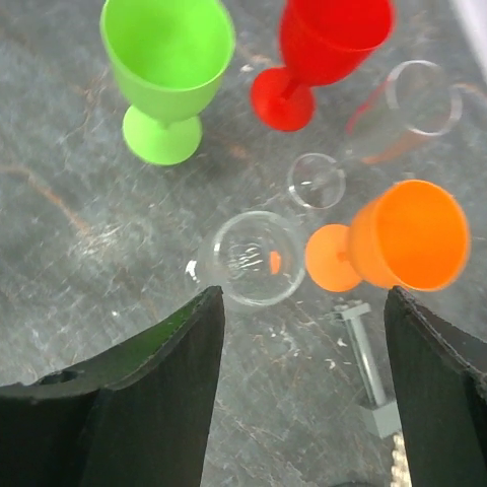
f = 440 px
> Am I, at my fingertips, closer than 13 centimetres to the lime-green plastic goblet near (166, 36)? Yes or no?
No.
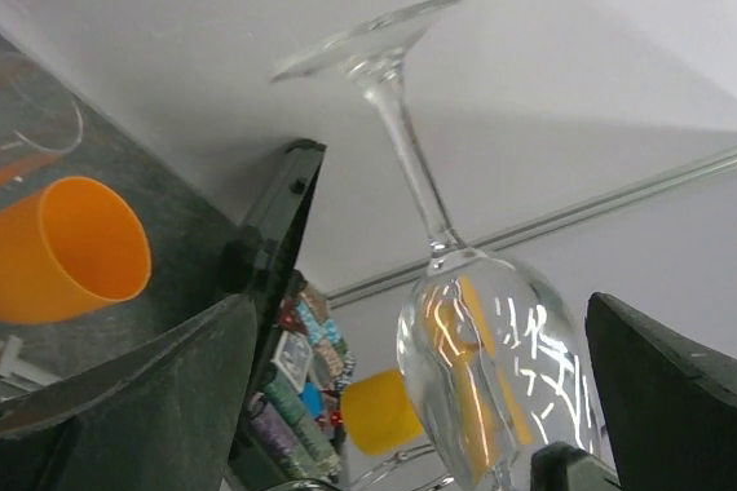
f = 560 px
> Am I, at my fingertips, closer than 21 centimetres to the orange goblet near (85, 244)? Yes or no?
No.
